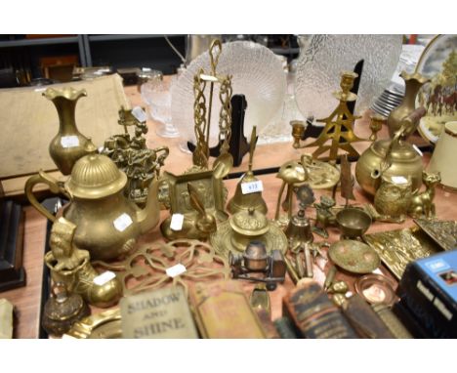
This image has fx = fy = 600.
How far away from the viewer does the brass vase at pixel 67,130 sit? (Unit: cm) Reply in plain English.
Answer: The distance from the camera to the brass vase at pixel 67,130 is 108.5 cm.
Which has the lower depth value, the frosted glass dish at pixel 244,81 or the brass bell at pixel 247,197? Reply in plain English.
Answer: Of the frosted glass dish at pixel 244,81 and the brass bell at pixel 247,197, the shallower in depth is the brass bell.
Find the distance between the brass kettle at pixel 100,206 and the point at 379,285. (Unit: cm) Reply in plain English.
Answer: The brass kettle at pixel 100,206 and the point at 379,285 sit about 48.8 cm from each other.
